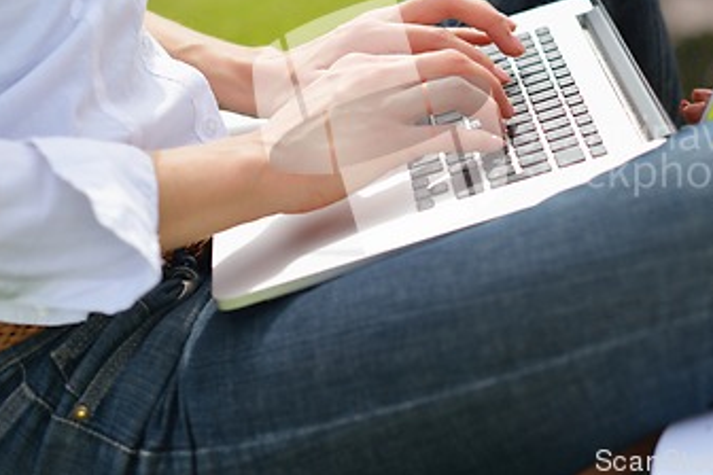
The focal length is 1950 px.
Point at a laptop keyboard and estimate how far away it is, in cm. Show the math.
Location: (529, 132)
Endpoints: (419, 208), (574, 81)
Apparent size = sqrt((574 - 419)^2 + (208 - 81)^2) = 200 px
True size: about 11.0 cm
Distance from the camera = focal length * true size / apparent size = 1950 * 11.0 / 200 = 107.2 cm
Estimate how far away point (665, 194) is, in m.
0.932
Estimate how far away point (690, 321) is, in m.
0.910
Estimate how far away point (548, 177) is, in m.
1.024
